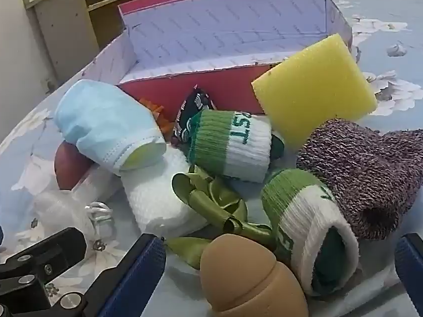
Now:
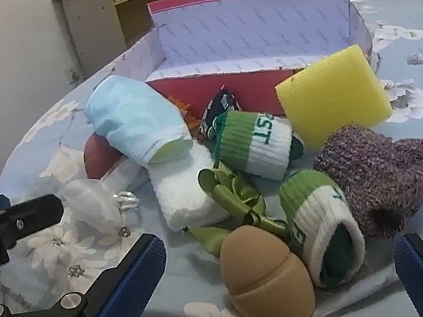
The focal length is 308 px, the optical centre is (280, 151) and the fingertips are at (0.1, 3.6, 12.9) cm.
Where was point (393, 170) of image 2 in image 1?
[384, 165]
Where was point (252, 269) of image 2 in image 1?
[237, 281]
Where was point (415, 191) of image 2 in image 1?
[409, 187]
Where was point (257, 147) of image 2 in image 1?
[234, 147]
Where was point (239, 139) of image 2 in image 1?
[215, 140]
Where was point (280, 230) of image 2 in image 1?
[265, 236]
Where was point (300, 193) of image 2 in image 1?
[284, 195]
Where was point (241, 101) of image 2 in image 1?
[216, 100]
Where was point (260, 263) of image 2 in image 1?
[245, 274]
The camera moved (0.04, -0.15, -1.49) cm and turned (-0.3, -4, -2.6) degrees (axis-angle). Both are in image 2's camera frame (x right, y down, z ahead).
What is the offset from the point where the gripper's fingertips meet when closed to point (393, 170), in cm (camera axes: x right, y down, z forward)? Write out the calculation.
In image 1: (384, 165)
Lens distortion: too large to triangulate
Estimated depth: about 16.0 cm
Right of the camera: about 6.2 cm
Down from the camera: about 1.0 cm
Offset = (right, down, depth) - fingertips = (6.2, 1.0, 16.0) - (0.1, 3.6, 12.9) = (6.1, -2.6, 3.1) cm
Between the fingers? no
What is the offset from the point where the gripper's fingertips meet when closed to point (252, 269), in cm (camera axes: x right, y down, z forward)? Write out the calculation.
In image 1: (237, 281)
Lens distortion: too large to triangulate
Estimated depth: about 13.0 cm
Right of the camera: about -1.2 cm
Down from the camera: about 5.2 cm
Offset = (right, down, depth) - fingertips = (-1.2, 5.2, 13.0) - (0.1, 3.6, 12.9) = (-1.3, 1.6, 0.1) cm
Between the fingers? maybe
